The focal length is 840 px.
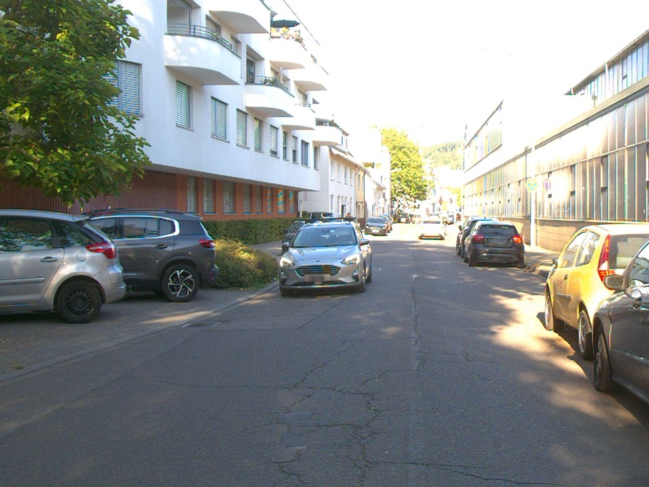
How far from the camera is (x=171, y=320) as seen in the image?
1423cm

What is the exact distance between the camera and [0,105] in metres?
19.6

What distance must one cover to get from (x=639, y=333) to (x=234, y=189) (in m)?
37.9

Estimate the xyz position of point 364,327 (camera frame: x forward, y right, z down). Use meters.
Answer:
(12.29, 0.58, 1.17)

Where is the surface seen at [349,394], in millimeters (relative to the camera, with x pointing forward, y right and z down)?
(7538, 232, 1287)

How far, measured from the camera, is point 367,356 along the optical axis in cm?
953

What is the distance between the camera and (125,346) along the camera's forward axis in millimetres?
11284

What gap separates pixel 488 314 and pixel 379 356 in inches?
183

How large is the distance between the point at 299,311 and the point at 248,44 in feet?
88.1

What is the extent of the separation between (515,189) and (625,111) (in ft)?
82.1

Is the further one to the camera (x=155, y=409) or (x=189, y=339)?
(x=189, y=339)

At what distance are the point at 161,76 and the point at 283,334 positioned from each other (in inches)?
717

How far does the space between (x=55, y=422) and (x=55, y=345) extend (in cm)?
458

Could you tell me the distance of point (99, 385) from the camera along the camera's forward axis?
8564 mm

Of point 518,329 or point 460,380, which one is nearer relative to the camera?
point 460,380

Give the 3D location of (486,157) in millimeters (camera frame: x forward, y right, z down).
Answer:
(64429, 12554, -6364)

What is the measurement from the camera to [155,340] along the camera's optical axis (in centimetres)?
1199

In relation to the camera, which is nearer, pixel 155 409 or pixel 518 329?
pixel 155 409

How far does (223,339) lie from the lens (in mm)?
11602

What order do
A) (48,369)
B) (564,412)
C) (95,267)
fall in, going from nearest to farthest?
(564,412) < (48,369) < (95,267)

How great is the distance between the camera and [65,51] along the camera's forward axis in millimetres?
19593

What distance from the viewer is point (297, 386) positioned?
26.3 feet

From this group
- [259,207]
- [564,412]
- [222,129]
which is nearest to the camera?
[564,412]
